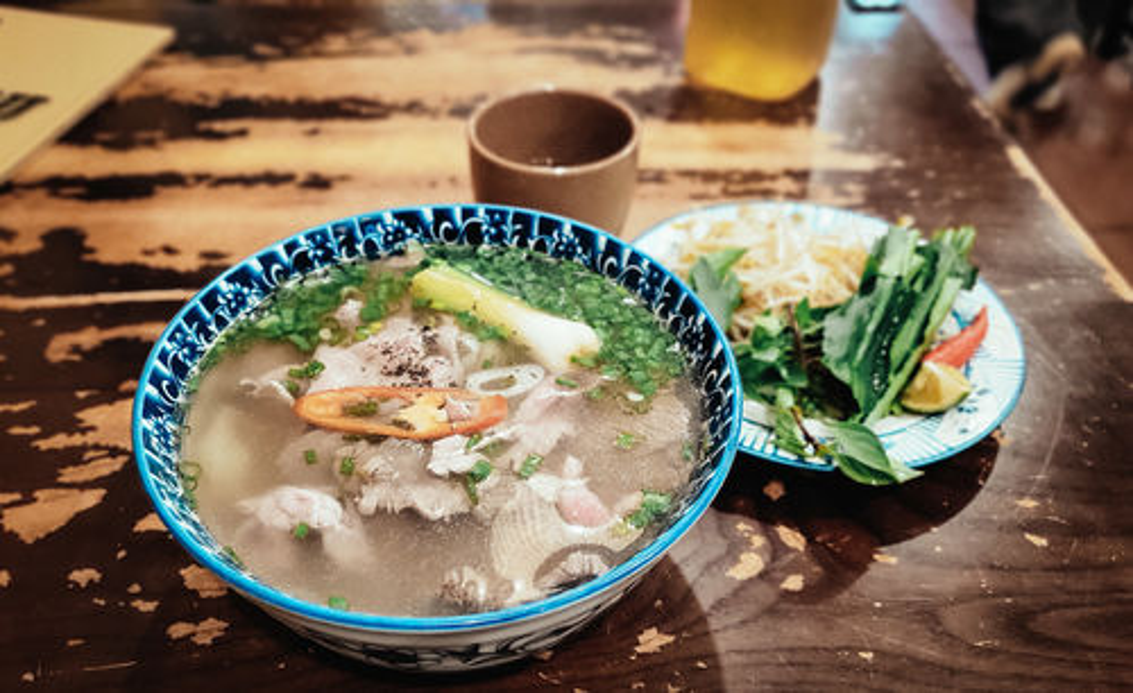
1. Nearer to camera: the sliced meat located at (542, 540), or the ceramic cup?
sliced meat
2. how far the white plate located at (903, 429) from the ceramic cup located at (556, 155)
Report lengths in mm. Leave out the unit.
220
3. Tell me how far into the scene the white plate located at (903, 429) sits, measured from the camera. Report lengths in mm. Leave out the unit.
425
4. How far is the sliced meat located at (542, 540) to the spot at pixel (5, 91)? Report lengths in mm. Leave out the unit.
454
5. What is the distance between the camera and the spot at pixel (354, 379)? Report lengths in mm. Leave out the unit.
383
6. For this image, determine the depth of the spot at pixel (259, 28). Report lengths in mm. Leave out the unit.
704
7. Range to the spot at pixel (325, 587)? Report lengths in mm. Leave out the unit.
326
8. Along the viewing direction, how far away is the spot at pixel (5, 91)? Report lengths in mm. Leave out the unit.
613
